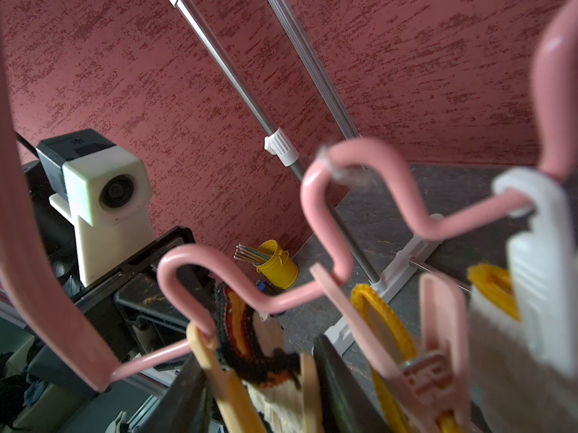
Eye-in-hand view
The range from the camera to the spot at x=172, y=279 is 7.6 centimeters.
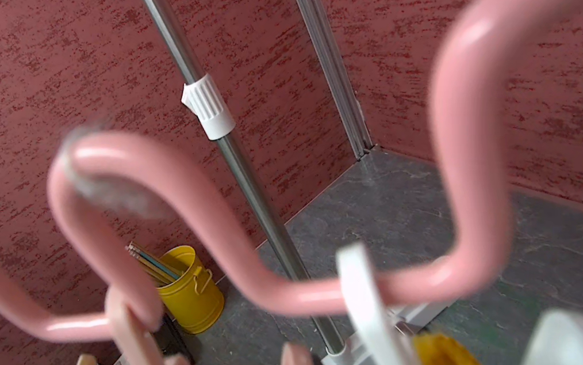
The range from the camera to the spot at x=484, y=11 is 6.4 centimeters.
